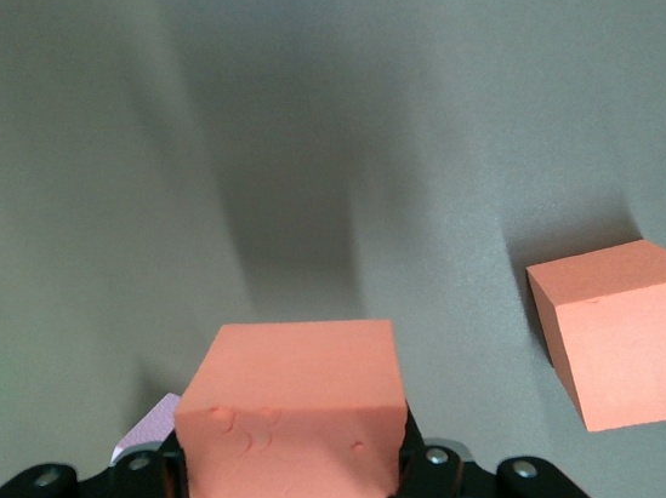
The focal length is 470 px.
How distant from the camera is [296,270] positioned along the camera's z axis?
27.4 cm

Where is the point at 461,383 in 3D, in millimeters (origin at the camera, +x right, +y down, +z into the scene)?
(74, 78, 272)

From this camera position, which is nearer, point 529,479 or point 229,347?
point 529,479

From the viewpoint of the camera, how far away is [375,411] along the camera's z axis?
117 millimetres

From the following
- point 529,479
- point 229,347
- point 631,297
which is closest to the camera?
point 529,479

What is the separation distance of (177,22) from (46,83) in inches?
3.65

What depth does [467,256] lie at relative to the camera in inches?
10.02

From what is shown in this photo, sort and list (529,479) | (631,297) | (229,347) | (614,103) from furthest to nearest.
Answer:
(614,103), (631,297), (229,347), (529,479)

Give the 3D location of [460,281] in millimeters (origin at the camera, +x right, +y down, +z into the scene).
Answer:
(70, 18, 258)

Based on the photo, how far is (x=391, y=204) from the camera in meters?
0.256

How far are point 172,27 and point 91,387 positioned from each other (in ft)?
0.787

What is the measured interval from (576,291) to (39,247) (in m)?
0.315

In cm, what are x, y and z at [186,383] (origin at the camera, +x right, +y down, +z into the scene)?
(-9.5, 8.7, 30.5)

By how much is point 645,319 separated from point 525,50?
5.34 inches

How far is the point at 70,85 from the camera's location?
275 millimetres

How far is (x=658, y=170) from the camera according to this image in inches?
8.99

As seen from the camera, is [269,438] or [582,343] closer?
[269,438]

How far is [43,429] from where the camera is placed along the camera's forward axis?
0.338 m

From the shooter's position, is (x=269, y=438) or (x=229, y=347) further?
(x=229, y=347)

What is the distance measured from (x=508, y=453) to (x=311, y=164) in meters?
0.204

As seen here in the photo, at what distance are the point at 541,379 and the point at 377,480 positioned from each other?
0.583 feet

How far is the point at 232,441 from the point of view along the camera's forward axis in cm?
11.9

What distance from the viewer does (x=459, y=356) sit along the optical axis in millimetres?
268
